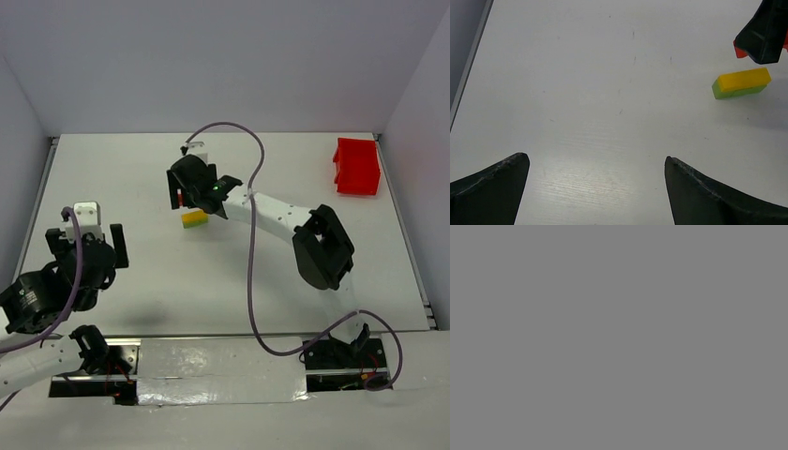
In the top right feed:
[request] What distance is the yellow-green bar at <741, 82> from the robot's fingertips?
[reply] 33 centimeters
